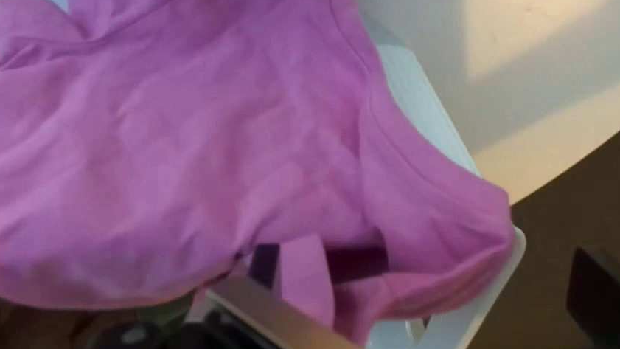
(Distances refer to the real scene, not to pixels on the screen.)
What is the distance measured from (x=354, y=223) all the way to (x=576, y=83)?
0.822 ft

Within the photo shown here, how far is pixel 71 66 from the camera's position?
242 mm

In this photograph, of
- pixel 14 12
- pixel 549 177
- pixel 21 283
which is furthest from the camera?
pixel 549 177

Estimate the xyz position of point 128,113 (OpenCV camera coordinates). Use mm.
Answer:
(-77, -26, 233)

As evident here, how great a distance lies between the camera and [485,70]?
368 millimetres

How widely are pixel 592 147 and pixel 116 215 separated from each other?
1.241 feet

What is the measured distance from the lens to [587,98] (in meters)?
0.395

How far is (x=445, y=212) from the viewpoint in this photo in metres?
0.213

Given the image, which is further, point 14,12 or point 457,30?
point 457,30

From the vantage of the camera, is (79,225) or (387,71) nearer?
(79,225)

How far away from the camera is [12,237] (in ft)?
0.638

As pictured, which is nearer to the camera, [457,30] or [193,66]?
[193,66]

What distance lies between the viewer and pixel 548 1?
33.5cm

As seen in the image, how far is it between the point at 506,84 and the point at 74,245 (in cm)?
30.1

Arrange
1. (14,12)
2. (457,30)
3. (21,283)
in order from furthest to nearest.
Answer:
1. (457,30)
2. (14,12)
3. (21,283)

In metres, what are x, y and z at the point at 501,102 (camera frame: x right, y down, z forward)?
(0.139, -0.052, 0.390)

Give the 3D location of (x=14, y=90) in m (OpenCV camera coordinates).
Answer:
(-0.122, -0.035, 0.228)

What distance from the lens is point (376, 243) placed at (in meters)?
0.222

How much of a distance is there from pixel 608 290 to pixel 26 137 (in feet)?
0.694

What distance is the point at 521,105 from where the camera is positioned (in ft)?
1.289

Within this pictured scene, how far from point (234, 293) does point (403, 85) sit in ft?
0.726

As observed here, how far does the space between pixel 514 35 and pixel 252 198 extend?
0.226 metres

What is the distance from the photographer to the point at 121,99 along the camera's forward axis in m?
0.237
